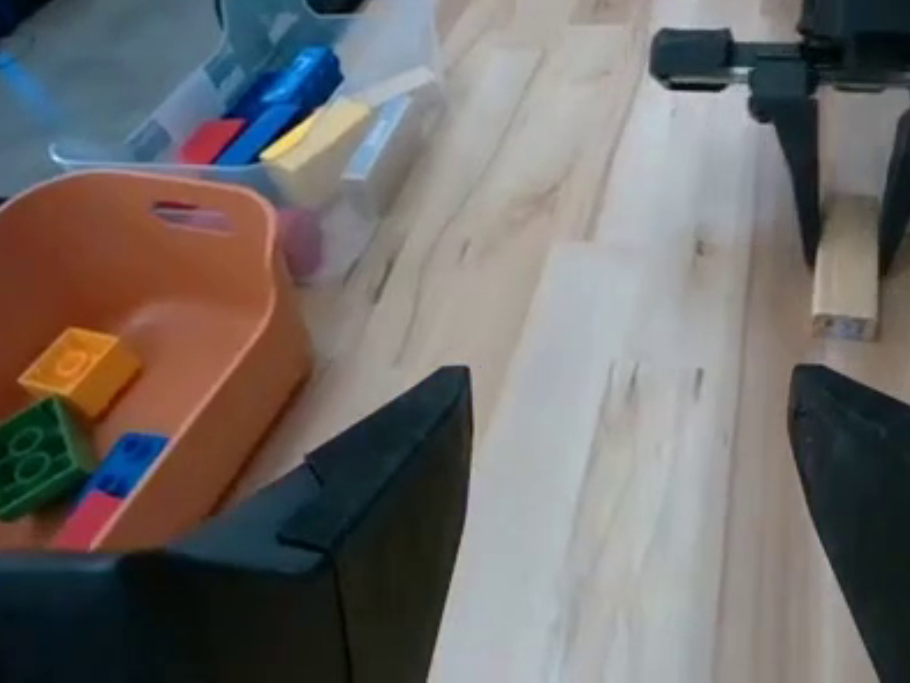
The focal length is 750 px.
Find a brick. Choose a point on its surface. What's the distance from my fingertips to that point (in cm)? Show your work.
Where the fingertips would meet: pixel (629, 403), depth: about 11.0 cm
Brick: pixel (86, 366), depth: about 32.9 cm
Forward = object depth - fingertip depth = 32.9 - 11.0 = 21.9 cm
Right of the fingertips: about -22.0 cm
Down from the fingertips: about 2.3 cm
Total distance = sqrt(forward^2 + right^2 + down^2) = sqrt(21.9^2 + (-22.0)^2 + 2.3^2) = 31.1 cm
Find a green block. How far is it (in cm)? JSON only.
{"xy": [35, 448], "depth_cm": 30.1}
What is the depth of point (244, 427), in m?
0.297
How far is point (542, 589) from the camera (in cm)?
25.7
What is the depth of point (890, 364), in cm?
29.8
